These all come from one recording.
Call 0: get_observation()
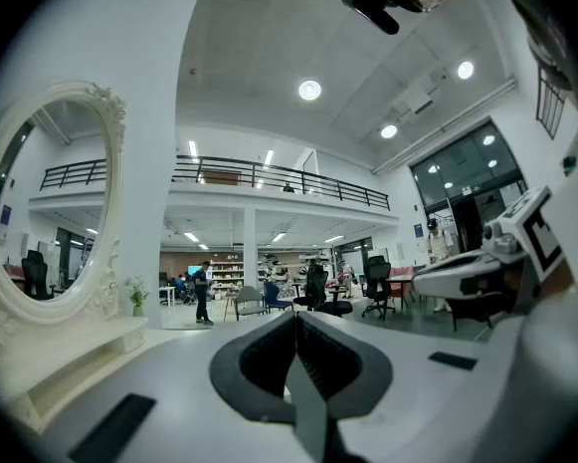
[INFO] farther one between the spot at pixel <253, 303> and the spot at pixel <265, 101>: the spot at pixel <265, 101>
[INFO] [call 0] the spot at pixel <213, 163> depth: 10.9 ft
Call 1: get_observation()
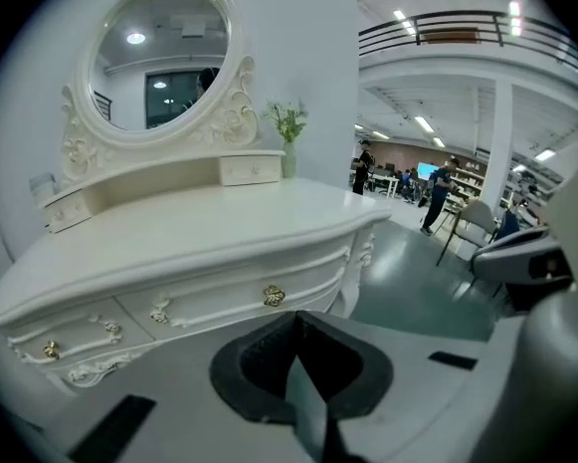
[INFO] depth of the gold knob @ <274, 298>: 0.6 ft
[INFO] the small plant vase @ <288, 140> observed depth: 1.5 ft
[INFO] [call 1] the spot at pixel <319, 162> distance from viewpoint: 2.2 ft
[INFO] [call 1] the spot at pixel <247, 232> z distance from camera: 0.5 ft
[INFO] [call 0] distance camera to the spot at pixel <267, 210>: 10.7 ft
